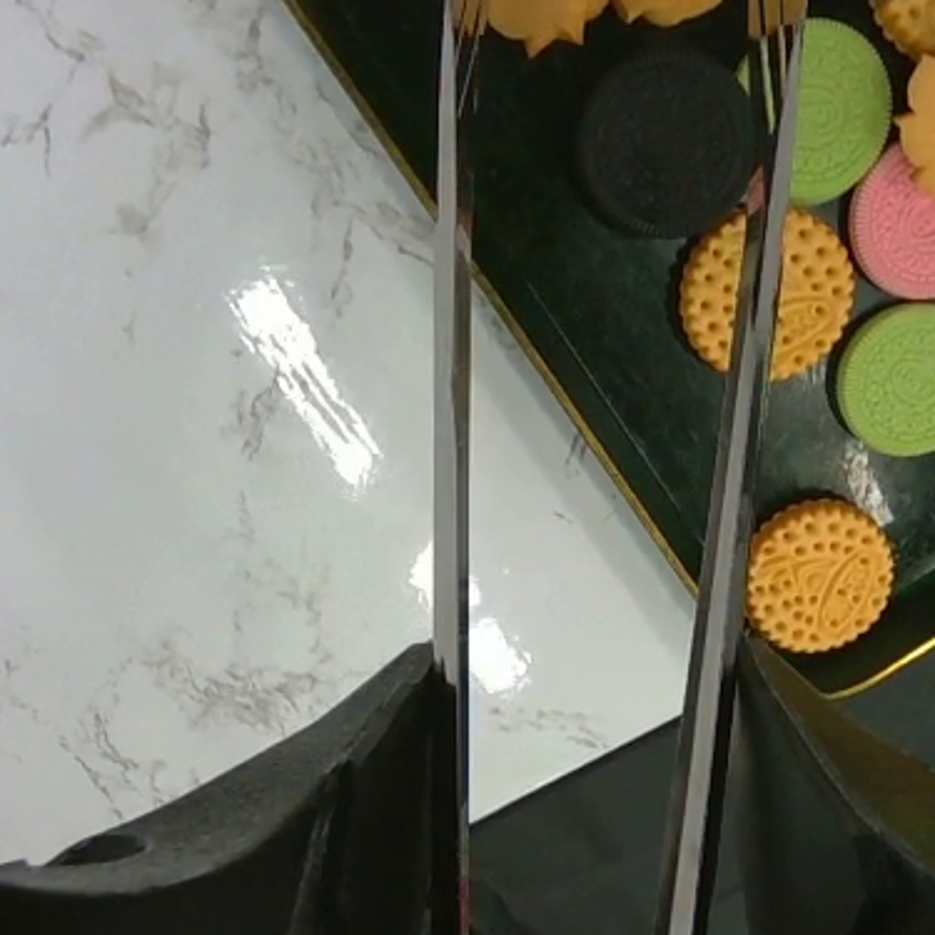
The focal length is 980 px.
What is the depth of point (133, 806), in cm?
30.8
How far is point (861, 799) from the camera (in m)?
0.085
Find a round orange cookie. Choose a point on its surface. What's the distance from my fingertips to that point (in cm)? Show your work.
Where the fingertips would meet: at (581, 659), depth: about 14.9 cm
Round orange cookie: at (819, 559), depth: about 29.3 cm
Ahead = object depth - fingertip depth = 29.3 - 14.9 = 14.4 cm
Right of the fingertips: about 6.9 cm
Down from the fingertips: about -1.2 cm
Distance = sqrt(ahead^2 + right^2 + down^2) = sqrt(14.4^2 + 6.9^2 + (-1.2)^2) = 16.0 cm
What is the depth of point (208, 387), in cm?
26.9
